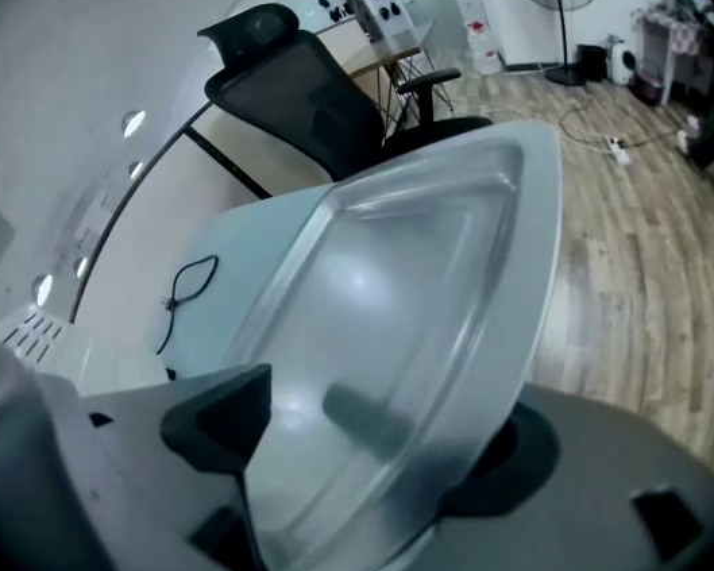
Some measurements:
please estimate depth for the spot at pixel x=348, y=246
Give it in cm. 17.9
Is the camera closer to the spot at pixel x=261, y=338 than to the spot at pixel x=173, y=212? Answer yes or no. yes
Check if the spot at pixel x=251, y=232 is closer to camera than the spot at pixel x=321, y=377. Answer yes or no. no
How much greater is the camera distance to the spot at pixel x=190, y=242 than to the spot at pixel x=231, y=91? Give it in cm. 20.7
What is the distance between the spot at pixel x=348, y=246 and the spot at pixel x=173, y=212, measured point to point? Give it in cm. 69.2
